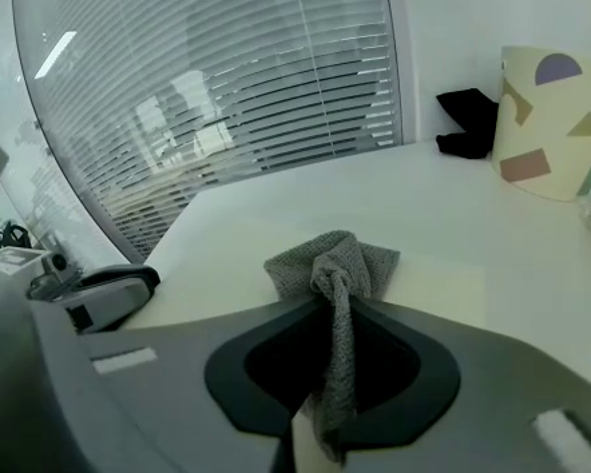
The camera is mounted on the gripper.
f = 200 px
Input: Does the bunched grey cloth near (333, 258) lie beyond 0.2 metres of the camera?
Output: No.
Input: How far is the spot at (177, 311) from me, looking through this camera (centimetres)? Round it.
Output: ~24 centimetres.
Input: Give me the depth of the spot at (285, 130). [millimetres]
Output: ~401 millimetres.
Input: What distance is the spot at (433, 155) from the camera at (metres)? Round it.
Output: ~0.28 metres.
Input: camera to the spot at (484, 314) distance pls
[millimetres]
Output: ~114 millimetres.
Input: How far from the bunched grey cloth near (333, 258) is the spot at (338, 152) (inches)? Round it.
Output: ~15 inches.
